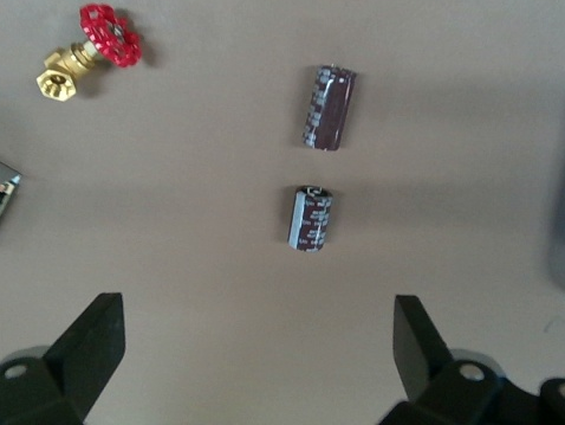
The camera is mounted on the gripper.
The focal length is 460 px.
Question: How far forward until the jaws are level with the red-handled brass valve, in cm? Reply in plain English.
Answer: Measured along the approach axis, the fingertips are short of the red-handled brass valve by 16.5 centimeters.

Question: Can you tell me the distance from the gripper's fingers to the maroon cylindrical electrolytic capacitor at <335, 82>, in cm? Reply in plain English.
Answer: The straight-line distance between the gripper tips and the maroon cylindrical electrolytic capacitor at <335, 82> is 20.8 centimeters.

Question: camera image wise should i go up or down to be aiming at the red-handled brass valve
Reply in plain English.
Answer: In the camera picture, the vertical way to aim at the red-handled brass valve is up.

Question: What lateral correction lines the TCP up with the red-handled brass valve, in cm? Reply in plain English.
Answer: The lateral shift required before the jaws line up with the red-handled brass valve is 11.1 centimeters to the left.

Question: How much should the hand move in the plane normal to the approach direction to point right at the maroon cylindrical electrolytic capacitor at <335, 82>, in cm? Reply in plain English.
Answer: In the gripper frame, pointing the fingers straight at the maroon cylindrical electrolytic capacitor at <335, 82> calls for a shift of 4.5 centimeters to the right and 9.3 centimeters up.

